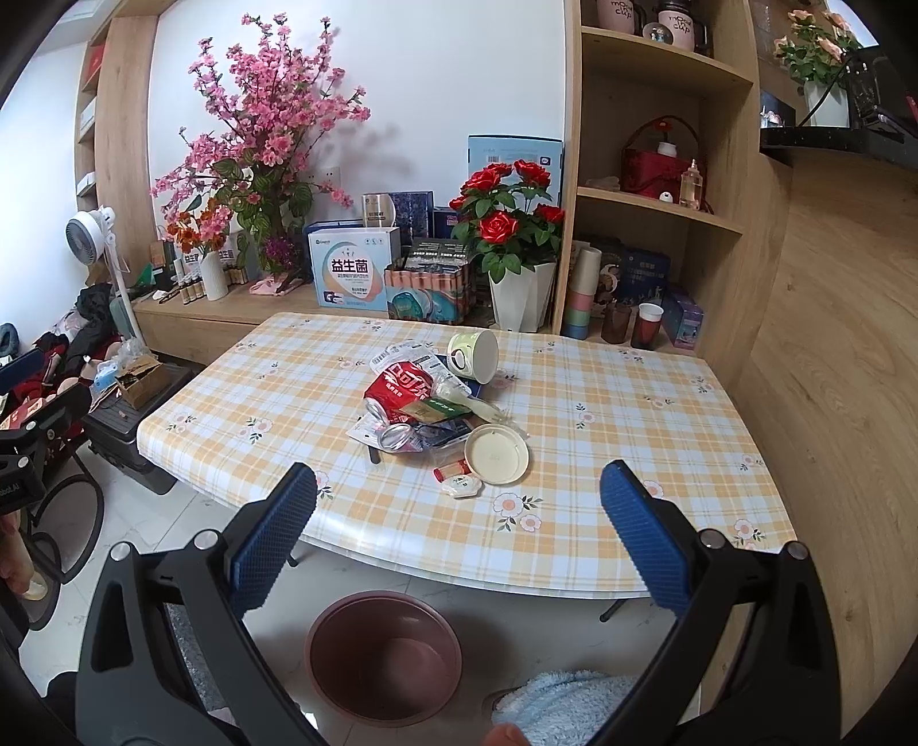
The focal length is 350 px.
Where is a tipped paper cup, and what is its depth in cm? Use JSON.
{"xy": [474, 354], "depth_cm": 53.8}
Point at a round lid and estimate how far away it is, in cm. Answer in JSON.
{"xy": [497, 452], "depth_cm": 49.7}
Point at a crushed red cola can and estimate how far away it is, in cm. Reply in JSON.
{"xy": [400, 386], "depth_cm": 54.0}
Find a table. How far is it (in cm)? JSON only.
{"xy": [574, 528], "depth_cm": 39.7}
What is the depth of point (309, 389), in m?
0.635
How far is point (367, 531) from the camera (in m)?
0.394
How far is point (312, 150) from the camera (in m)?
1.050
